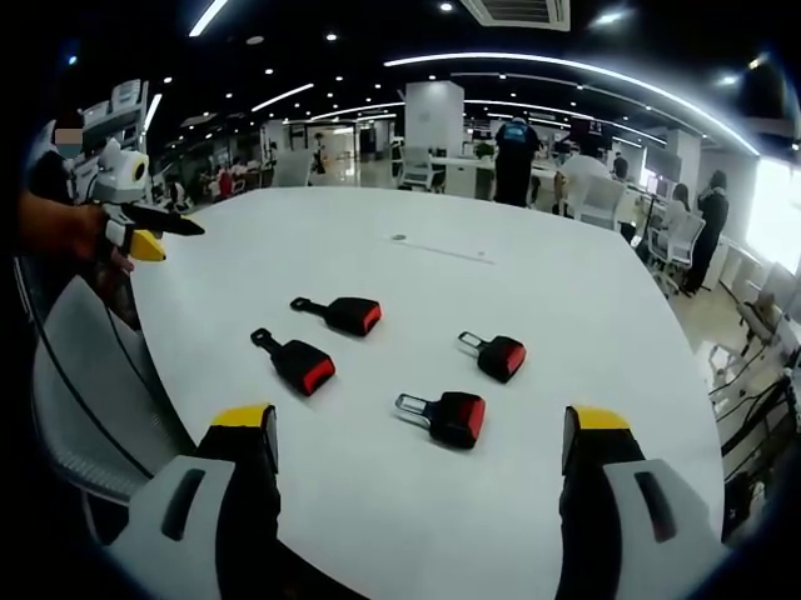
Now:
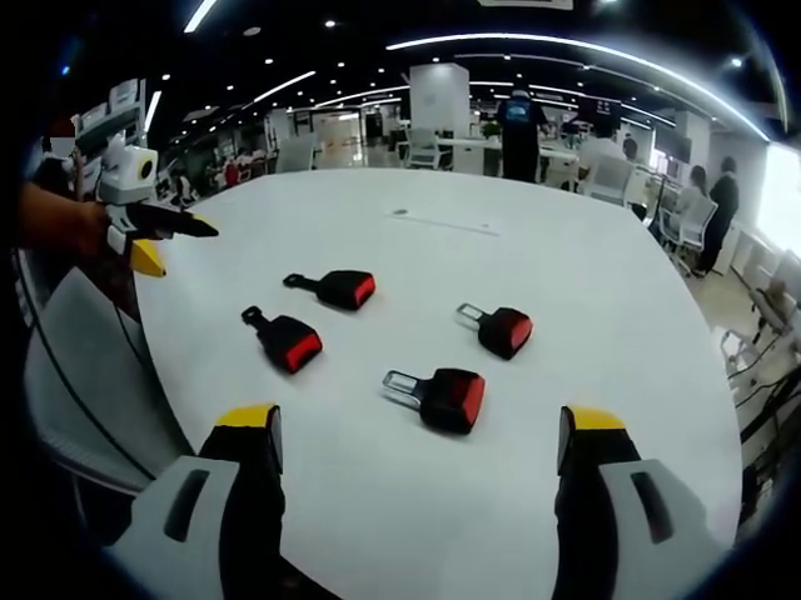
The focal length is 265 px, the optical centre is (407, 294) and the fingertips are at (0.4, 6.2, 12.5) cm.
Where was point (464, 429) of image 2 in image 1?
[470, 445]
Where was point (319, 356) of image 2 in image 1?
[332, 380]
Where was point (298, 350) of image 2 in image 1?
[313, 374]
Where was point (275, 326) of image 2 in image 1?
[288, 351]
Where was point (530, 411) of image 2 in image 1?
[527, 429]
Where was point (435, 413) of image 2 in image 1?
[444, 431]
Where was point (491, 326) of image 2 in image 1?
[489, 353]
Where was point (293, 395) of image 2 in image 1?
[309, 416]
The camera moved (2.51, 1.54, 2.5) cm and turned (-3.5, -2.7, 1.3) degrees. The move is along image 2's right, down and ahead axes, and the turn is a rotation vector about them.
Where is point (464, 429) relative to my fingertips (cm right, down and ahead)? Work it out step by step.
In image 1: (470, 445)
Lens distortion: too large to triangulate
Depth by eye ≈ 19.6 cm
Right of the camera ≈ 4.8 cm
Down from the camera ≈ 11.2 cm
Offset = (right, down, depth) − fingertips = (4.8, 11.2, 19.6) − (0.4, 6.2, 12.5) = (4.4, 5.0, 7.1) cm
Between the fingers? no
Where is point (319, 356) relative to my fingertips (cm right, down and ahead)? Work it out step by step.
In image 1: (332, 380)
Lens distortion: small
Without the rotation = (332, 380) rotated by (3.5, 2.7, -1.3) degrees = (348, 363)
Disparity in x = 348 − 319 = 29 px
Pixels from centre = 348 − 407 = -59 px
Depth = (focal length × move right − pixels from centre × move ahead) / disparity = (265 × 2.51 − (-59) × 2.5) / 29 = (665.15 − (-147.5)) / 29 = 812.65 / 29 = 28.0 cm
Right of the camera ≈ -9.8 cm
Down from the camera ≈ 7.0 cm
Offset = (right, down, depth) − fingertips = (-9.8, 7.0, 28.0) − (0.4, 6.2, 12.5) = (-10.2, 0.8, 15.5) cm
Between the fingers? no
